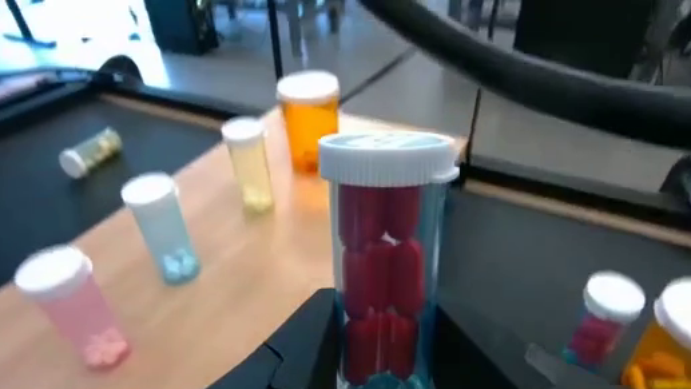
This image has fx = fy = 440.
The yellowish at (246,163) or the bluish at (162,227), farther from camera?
The farther one is the yellowish.

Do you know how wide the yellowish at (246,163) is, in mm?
Approximately 24mm.

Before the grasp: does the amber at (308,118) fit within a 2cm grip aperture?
no

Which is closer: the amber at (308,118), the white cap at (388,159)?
The white cap, I think.

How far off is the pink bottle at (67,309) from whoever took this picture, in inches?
It's roughly 7.4in from the lens.

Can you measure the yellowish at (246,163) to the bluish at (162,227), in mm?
Estimated: 74mm.

